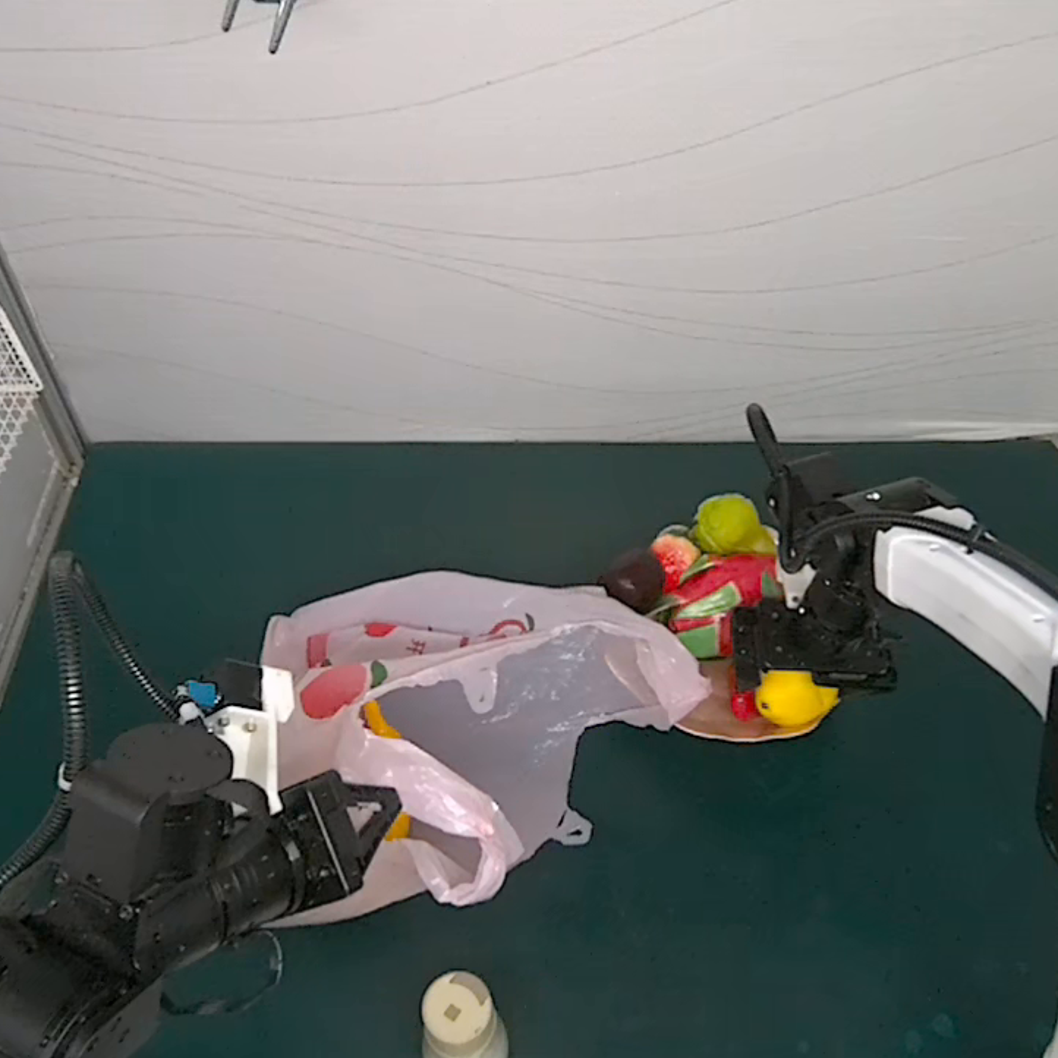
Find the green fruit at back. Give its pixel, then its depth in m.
(726, 526), 1.032 m
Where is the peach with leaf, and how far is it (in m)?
(674, 553), 1.023 m
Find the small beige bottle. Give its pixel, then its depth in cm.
(466, 1047), 73.7 cm
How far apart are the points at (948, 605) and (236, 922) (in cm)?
45.1
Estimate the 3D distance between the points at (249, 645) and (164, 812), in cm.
57.0
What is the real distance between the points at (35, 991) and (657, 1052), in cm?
51.8
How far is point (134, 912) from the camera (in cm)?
47.9
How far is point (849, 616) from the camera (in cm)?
80.1
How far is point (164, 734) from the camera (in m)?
0.520
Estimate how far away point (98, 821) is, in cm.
48.0
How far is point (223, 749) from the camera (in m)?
0.522
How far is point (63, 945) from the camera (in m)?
0.476
